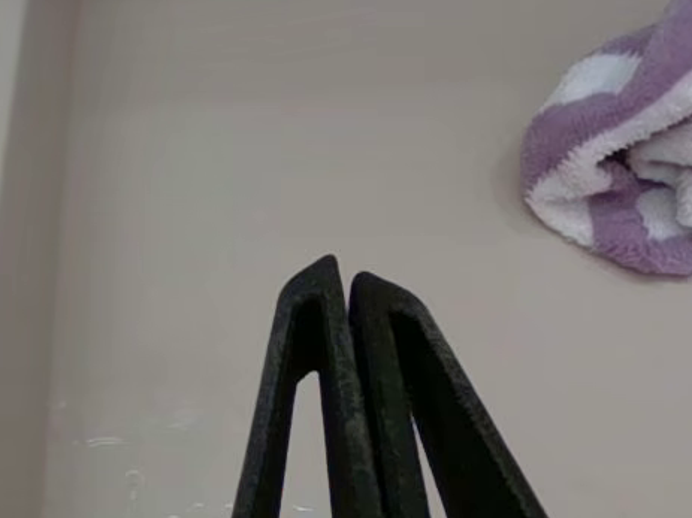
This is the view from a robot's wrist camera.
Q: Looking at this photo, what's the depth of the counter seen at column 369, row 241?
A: 12in.
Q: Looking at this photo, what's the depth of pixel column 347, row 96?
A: 14in.
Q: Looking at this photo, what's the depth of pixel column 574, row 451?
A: 11in.
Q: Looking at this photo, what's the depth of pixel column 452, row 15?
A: 16in.
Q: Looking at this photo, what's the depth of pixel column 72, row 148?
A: 14in.
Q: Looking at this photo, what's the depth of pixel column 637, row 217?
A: 12in.
